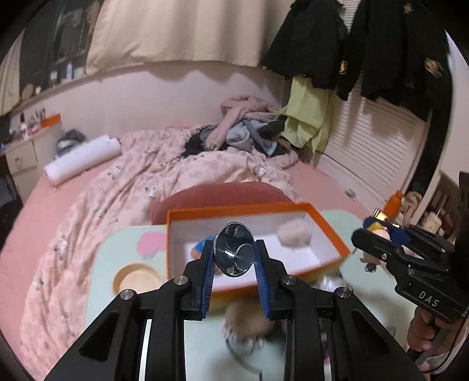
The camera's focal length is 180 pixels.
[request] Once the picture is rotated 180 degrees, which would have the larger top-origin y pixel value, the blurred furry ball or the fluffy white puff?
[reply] The fluffy white puff
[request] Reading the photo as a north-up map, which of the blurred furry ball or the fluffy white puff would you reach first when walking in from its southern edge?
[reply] The blurred furry ball
